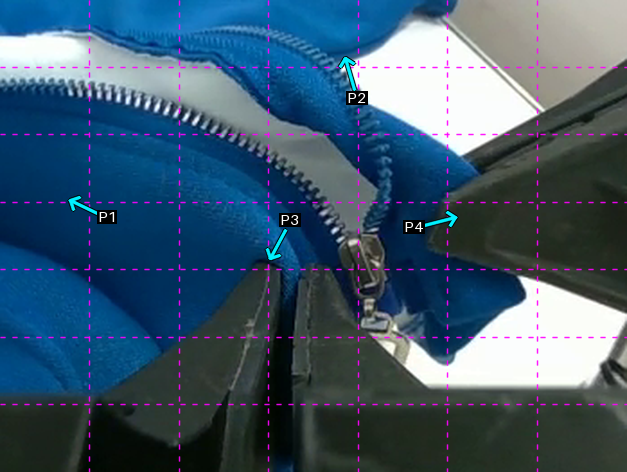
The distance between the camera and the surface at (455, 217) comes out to 5 inches.
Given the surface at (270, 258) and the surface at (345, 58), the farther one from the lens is the surface at (345, 58).
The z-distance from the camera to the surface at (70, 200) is 6 inches.
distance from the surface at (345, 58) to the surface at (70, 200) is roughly 17 inches
